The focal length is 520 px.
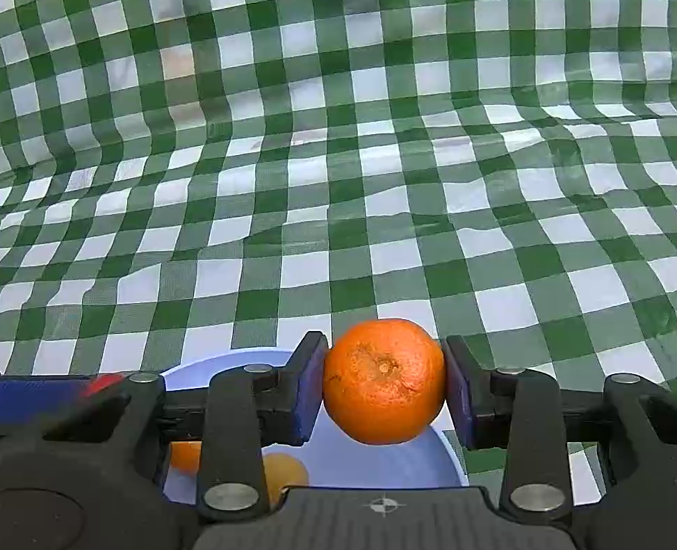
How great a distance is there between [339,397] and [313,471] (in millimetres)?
140

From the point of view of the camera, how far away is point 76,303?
0.36 metres

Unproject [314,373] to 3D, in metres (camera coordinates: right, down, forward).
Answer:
(-0.006, 0.023, 0.120)

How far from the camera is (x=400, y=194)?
399 mm

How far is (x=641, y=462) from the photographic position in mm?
60

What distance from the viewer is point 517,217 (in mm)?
363

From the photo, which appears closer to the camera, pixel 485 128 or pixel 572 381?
pixel 572 381

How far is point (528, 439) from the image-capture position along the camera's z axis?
72 millimetres

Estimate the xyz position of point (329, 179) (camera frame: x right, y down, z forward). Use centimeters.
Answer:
(-0.8, -7.9, 42.7)

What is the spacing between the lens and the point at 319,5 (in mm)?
439

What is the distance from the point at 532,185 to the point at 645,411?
33.6 cm

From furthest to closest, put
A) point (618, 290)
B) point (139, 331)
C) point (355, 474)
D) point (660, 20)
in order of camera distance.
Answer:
point (660, 20) > point (139, 331) > point (618, 290) > point (355, 474)

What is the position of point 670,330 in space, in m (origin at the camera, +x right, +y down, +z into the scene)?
(0.200, 0.039, 0.270)

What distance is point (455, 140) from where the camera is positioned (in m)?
0.43

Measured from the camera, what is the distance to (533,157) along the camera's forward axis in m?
0.40

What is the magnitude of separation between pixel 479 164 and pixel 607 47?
0.21 m

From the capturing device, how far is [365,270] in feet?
1.14

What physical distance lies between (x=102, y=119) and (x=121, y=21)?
105 millimetres

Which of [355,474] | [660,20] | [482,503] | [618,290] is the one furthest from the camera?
[660,20]

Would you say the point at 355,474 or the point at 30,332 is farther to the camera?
the point at 30,332

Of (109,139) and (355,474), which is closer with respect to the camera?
(355,474)

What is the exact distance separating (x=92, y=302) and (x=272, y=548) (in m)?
0.35

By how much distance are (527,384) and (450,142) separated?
372mm
